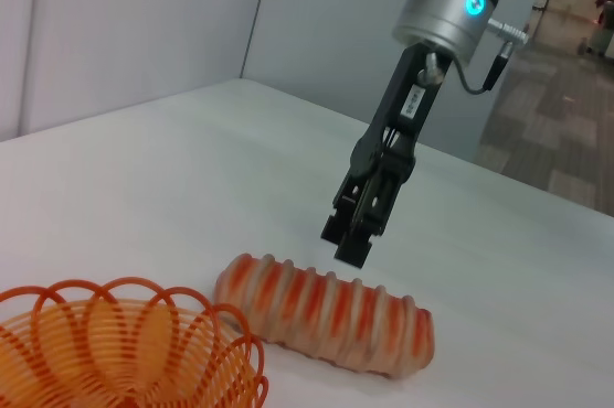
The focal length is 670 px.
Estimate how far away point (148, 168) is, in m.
0.597
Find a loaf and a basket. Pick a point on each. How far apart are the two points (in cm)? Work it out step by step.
Loaf: at (351, 325), depth ≈ 40.1 cm
Basket: at (104, 350), depth ≈ 34.4 cm
Gap across the image ≈ 12.6 cm
Depth gap = 40.1 - 34.4 = 5.7 cm
Distance = √(gap across the image² + depth gap²) = √(12.6² + 5.7²) = 13.8 cm
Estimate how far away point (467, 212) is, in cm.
70.0
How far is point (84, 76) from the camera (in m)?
0.635
